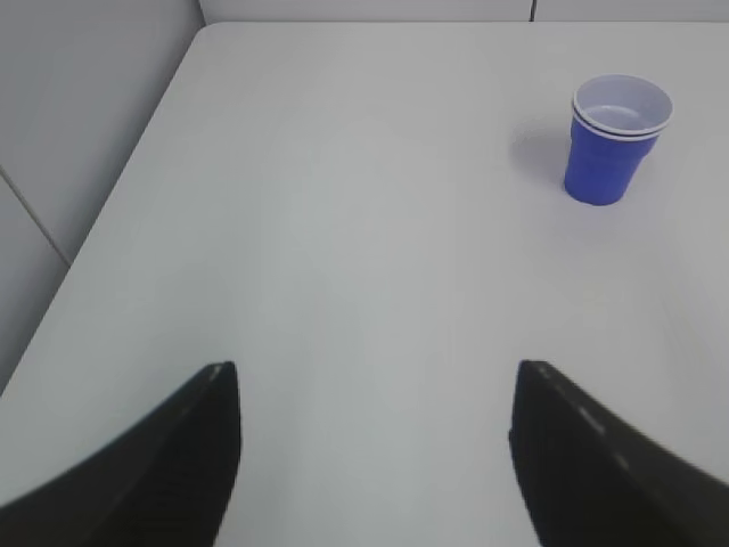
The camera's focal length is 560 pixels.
How far off is the spot at (197, 325) from whoever took this picture (m)? Tell me briefly.
That's 0.420 metres.
How far does the camera sit from the spot at (207, 202) (m)? Tell me briefly.
I'd say 0.502 metres.
What distance is the spot at (619, 209) from the camera at (m)? Tell me briefly.
0.470 metres or so.
camera to the spot at (237, 149) distance pls
Use m. Tell me briefly.
0.545 metres.
Find out if the spot at (707, 385) is farther than 0.69 metres from the camera
No
the depth at the spot at (384, 131) (m)? Tell me briefly.
It's 0.550 metres away.
